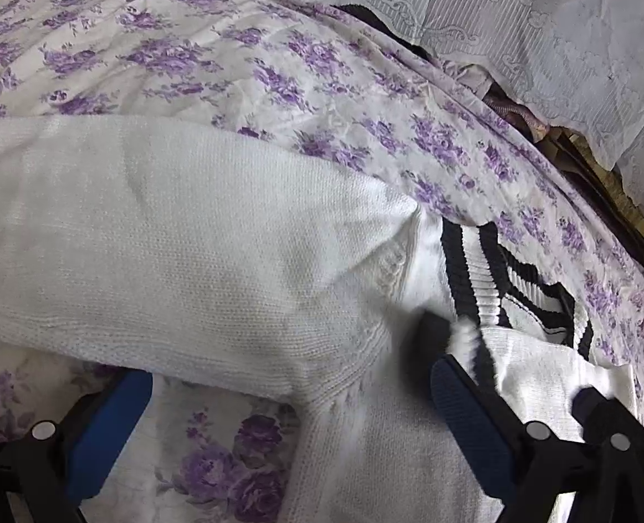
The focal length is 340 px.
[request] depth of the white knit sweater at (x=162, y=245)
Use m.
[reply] It's 0.13 metres away.
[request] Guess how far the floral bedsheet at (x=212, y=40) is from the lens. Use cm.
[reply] Roughly 24 centimetres from the viewpoint.
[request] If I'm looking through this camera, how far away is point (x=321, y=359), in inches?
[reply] It's roughly 5 inches from the lens.
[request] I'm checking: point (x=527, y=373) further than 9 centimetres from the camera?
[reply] Yep.
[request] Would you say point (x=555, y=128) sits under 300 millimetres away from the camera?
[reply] Nope.
